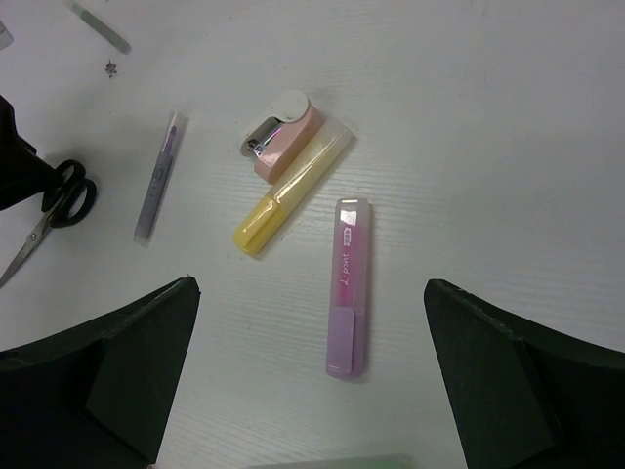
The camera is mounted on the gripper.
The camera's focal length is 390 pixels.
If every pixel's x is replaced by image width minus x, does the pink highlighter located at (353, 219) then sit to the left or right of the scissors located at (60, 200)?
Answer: Left.
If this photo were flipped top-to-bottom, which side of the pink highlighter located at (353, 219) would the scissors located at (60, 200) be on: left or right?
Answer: Left.
